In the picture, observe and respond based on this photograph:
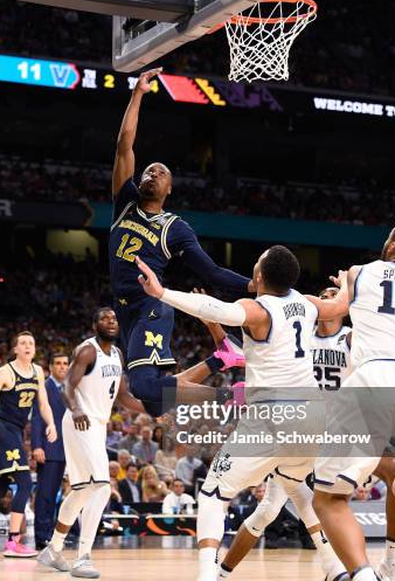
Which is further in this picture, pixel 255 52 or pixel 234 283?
pixel 255 52

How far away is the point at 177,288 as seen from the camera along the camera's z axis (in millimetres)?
27591

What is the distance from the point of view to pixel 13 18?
2687 cm

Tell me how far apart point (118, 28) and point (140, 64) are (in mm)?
340

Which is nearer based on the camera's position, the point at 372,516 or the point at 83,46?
the point at 372,516

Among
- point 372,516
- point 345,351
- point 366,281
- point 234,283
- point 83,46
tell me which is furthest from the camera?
point 83,46

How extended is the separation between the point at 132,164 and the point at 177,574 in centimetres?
402

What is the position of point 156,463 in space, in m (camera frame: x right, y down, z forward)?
(-0.59, 2.45, 15.16)

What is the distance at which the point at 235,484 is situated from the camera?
602 centimetres

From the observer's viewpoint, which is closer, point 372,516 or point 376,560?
point 376,560

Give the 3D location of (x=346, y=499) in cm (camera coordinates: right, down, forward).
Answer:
(77, 108, 551)

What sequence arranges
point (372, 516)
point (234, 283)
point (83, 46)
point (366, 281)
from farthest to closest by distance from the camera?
point (83, 46) > point (372, 516) > point (234, 283) > point (366, 281)

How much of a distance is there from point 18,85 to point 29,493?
670 inches

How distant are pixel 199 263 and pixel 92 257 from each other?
22.2 m

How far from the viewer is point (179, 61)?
27735 mm

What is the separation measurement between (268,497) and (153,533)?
257 inches

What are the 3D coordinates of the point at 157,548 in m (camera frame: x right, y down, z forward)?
(-0.46, 2.95, 12.21)

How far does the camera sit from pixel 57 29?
27.4 metres

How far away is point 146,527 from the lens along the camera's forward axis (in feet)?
44.6

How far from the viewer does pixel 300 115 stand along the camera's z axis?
29.7 m

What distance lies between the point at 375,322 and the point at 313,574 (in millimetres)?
4355

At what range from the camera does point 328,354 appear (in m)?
8.65

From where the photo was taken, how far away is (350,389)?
5.57 metres
